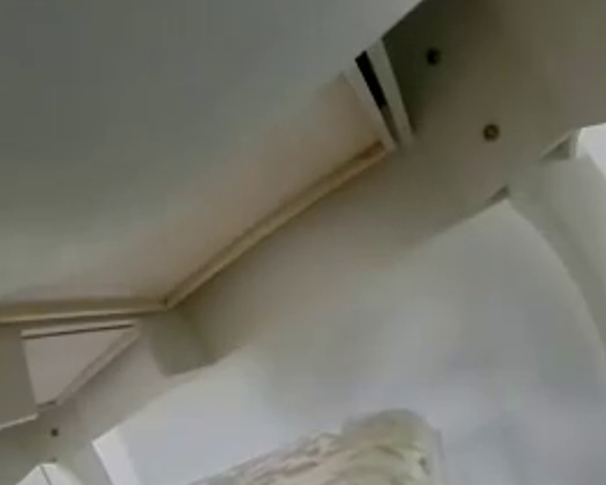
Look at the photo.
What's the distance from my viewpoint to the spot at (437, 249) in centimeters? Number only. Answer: 41.8
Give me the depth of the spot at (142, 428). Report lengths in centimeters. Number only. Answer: 64.2
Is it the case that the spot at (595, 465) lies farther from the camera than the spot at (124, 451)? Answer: no
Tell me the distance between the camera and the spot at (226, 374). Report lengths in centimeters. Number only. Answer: 54.3
